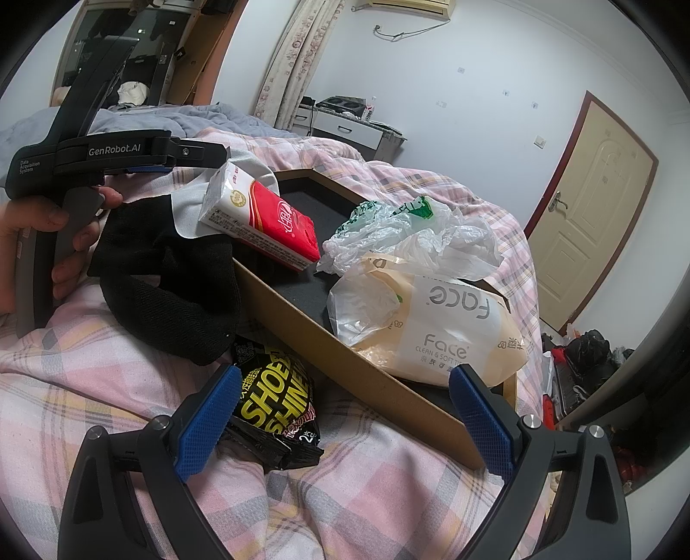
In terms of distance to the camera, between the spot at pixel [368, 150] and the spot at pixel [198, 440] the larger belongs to the spot at pixel [368, 150].
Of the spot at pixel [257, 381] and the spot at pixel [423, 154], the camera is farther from the spot at pixel [423, 154].
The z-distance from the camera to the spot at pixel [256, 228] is 6 inches.
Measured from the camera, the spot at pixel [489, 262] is 6 inches away.
